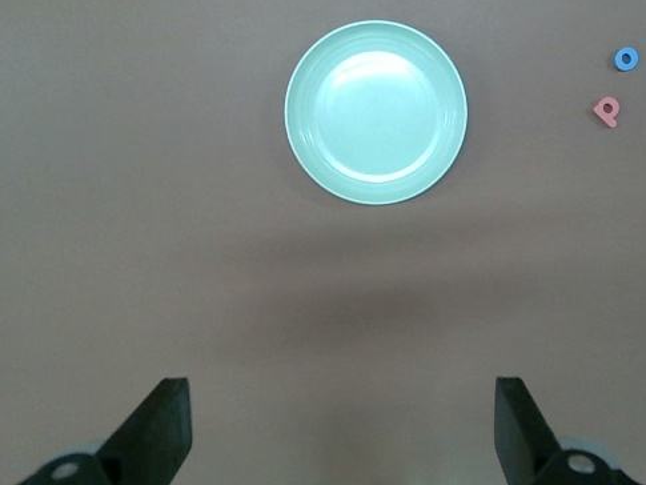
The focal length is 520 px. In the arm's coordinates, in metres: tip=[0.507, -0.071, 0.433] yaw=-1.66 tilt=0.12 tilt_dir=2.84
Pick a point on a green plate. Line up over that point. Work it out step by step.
Green plate: pixel (374, 104)
Spot straight below the gripper: (376, 172)
Error right in the picture ~ 0.000 m
Error up in the picture ~ 0.076 m
Picture right, in the arm's axes = (cos(yaw), sin(yaw)) = (cos(-1.66), sin(-1.66)) = (-0.089, -0.996)
Picture up, in the arm's axes = (-sin(yaw), cos(yaw)) = (0.996, -0.089)
Move = error right * picture right + error up * picture up = 0.000 * (-0.089, -0.996) + 0.076 * (0.996, -0.089) = (0.076, -0.007) m
Goal = tip + move = (0.507, -0.071) + (0.076, -0.007) = (0.583, -0.078) m
Length of the move = sqrt(0.076**2 + (-0.007)**2) = 0.076 m
Lined up before the move (within 0.02 m)? 0.076 >= 0.02, so no
